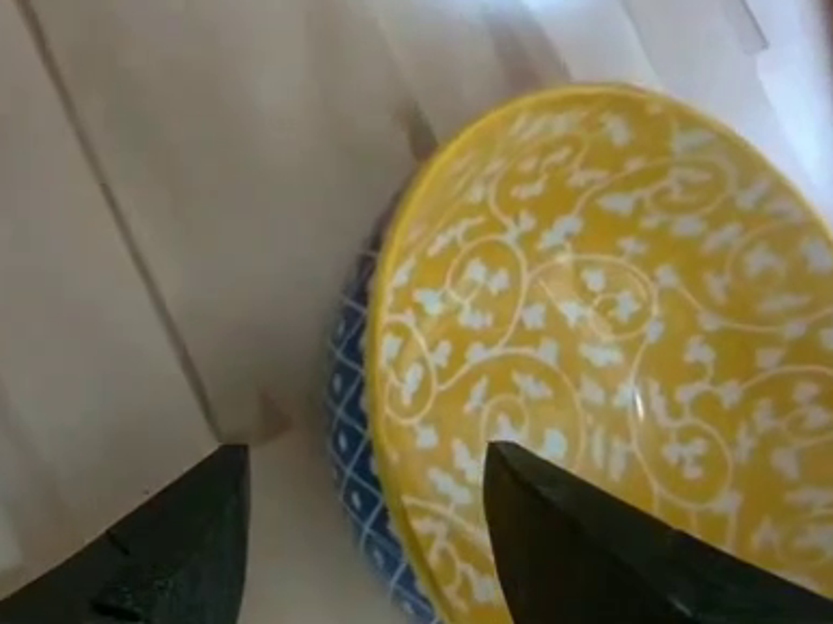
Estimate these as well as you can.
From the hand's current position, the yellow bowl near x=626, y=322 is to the right.
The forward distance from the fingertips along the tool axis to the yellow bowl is 8 cm.
